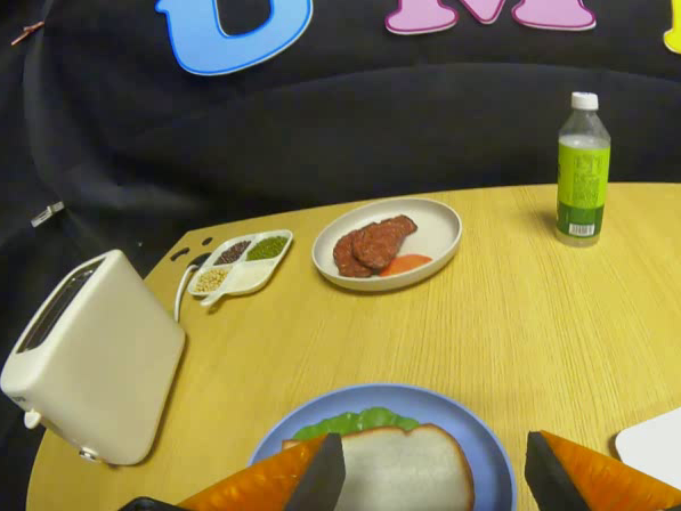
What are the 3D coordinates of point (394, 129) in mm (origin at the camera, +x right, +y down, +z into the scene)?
(79, -248, 604)

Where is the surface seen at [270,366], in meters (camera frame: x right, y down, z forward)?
(-0.076, 0.126, 0.364)

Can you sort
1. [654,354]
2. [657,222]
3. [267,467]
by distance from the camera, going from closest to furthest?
[267,467], [654,354], [657,222]

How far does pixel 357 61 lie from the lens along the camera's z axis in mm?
540

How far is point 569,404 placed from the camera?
0.22 meters

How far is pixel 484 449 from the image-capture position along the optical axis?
20.5 cm

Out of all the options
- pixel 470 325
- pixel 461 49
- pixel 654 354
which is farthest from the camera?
pixel 461 49

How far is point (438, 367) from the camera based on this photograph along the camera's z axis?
0.30 m

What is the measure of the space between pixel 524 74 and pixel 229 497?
2.192ft

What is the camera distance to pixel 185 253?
2.266 feet

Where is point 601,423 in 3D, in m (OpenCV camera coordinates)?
(0.186, 0.141, 0.198)

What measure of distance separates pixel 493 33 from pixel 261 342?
0.61 meters

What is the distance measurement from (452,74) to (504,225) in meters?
0.30

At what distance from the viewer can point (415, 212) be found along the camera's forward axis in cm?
54.4

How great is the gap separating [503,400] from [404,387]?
81 mm

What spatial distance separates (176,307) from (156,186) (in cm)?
42.5

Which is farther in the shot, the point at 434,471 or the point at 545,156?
the point at 545,156

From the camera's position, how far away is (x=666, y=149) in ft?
1.60

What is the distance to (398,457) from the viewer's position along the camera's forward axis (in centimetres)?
20.7

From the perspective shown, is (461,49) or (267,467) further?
(461,49)

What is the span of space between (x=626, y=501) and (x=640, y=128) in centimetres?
71.9

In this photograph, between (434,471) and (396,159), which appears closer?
(434,471)

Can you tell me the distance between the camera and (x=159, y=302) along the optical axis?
0.39 metres
